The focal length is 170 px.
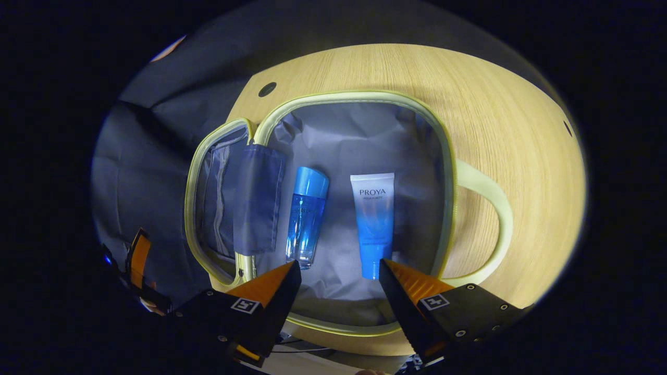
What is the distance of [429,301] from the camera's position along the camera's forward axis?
0.202 ft

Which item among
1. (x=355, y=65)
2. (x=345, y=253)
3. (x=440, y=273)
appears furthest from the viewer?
(x=355, y=65)

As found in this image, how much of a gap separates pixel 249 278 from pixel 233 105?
1.703 feet

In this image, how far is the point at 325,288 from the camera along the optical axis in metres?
0.196

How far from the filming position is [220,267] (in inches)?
9.28

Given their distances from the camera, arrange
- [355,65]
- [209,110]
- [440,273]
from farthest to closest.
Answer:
1. [209,110]
2. [355,65]
3. [440,273]

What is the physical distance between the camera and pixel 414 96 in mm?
201

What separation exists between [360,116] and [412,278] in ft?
0.634

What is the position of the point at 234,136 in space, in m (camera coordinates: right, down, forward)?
(-0.192, -0.121, 0.264)

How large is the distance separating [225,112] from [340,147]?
0.450 m

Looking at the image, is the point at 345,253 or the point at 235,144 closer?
the point at 345,253

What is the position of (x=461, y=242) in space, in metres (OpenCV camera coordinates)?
(0.165, 0.075, 0.163)

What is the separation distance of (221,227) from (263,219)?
0.141 metres

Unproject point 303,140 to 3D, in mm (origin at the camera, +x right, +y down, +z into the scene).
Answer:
(-48, -89, 241)

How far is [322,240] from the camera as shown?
21.2cm

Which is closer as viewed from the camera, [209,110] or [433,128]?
[433,128]

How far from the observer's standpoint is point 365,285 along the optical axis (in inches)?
7.01

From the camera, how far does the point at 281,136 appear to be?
0.223 metres

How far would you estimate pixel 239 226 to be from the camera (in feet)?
0.595

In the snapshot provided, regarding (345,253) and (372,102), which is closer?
(372,102)

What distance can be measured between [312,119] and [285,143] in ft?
0.189

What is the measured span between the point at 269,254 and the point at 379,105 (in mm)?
257

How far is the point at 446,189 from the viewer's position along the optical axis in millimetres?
113
